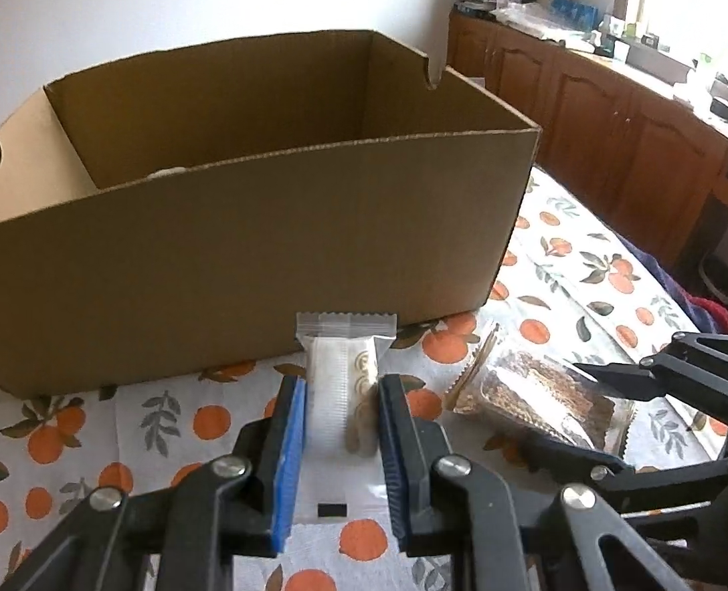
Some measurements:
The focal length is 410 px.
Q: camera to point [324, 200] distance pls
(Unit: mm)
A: 155mm.
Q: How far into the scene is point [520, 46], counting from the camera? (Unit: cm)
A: 141.6cm.
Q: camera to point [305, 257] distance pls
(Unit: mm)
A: 174mm.
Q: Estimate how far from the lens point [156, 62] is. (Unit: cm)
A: 26.9cm.
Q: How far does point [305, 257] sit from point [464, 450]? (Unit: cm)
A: 12.0cm.
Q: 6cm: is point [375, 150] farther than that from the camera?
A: Yes.
